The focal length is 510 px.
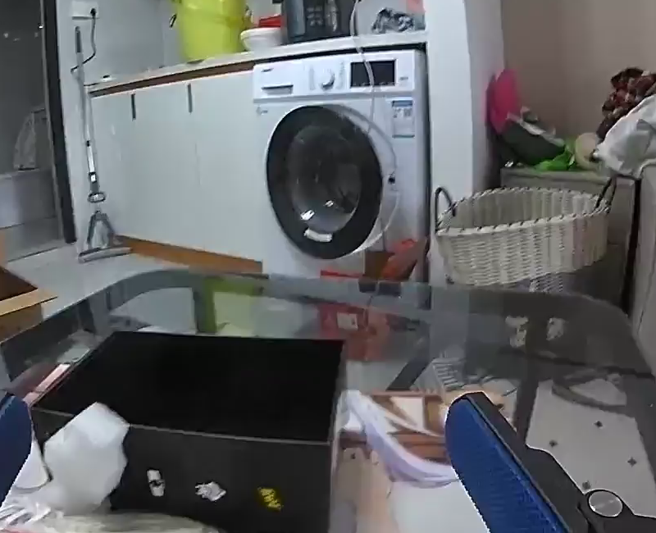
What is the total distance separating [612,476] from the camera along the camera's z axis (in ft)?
0.99

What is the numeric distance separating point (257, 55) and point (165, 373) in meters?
1.60

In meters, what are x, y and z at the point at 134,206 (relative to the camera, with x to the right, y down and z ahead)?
(-0.950, -0.299, 2.342)

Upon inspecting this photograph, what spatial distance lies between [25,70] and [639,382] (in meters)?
2.67

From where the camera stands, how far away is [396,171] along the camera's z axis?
1.48m

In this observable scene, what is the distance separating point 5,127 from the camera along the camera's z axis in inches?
80.33

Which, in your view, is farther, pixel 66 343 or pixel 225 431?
pixel 66 343

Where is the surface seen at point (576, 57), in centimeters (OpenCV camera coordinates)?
(94.3, -73.8, 157.1)

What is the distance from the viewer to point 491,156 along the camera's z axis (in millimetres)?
1533

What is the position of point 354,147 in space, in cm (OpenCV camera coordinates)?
(8.3, -34.4, 144.0)

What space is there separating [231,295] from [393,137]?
0.89 metres

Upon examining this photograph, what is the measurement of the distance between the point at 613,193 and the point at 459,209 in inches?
18.01

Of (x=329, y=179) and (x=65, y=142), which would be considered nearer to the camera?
(x=329, y=179)

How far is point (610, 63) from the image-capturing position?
1505mm

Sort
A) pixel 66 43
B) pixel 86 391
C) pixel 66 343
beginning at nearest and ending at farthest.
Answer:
pixel 86 391, pixel 66 343, pixel 66 43

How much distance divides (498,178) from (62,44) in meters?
2.14

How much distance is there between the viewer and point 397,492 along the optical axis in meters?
0.29

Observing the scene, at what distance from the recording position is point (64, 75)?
2.17 metres

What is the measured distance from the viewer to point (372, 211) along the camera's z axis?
1.46 meters

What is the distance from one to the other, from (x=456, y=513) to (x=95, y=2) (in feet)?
9.26

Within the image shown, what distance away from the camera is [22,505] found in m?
0.23

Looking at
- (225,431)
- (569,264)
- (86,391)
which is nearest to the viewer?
(86,391)

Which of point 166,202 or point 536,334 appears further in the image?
point 166,202
